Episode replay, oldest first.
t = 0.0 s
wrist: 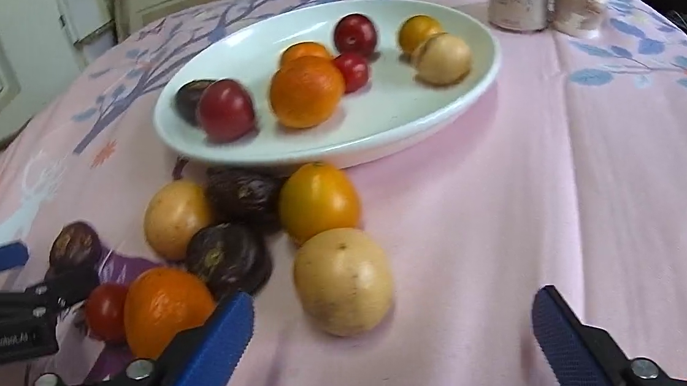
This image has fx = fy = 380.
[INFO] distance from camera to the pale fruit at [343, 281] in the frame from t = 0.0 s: 12.8 cm.
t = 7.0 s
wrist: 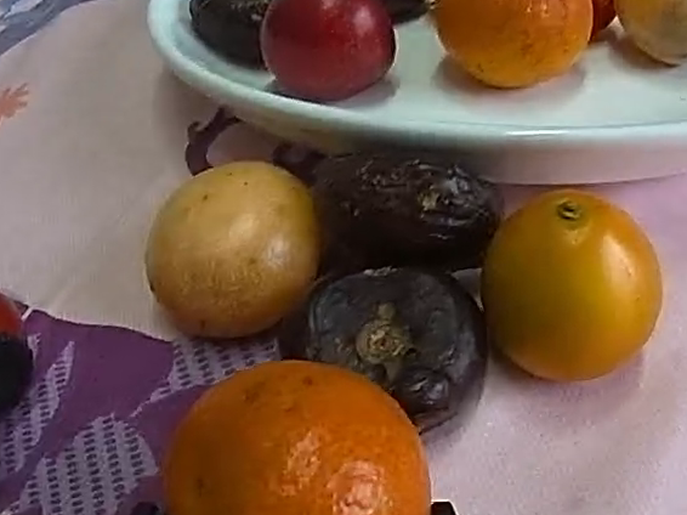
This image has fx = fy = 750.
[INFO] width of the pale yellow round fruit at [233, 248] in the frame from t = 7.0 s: 4.2 cm.
